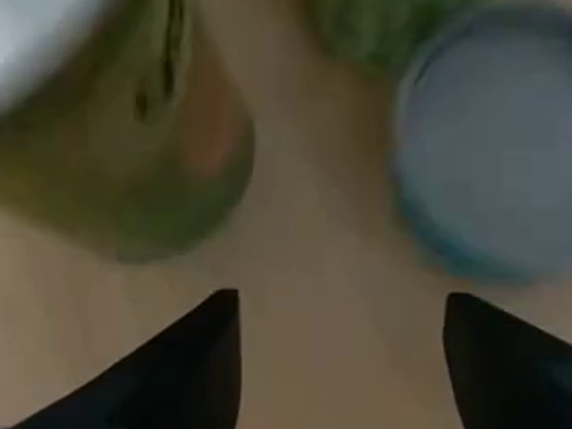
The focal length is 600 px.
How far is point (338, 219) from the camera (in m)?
0.160
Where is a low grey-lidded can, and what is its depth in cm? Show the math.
Position in the image: (539, 121)
Opposite edges: (539, 0), (539, 277)
Span in pixels = 277 - 0 = 277 px
True span ~ 6.3 cm
Depth = focal length * true span / span in pixels = 600 * 6.3 / 277 = 13.6 cm
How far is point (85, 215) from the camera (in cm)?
11.2
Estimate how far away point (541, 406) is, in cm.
7.5
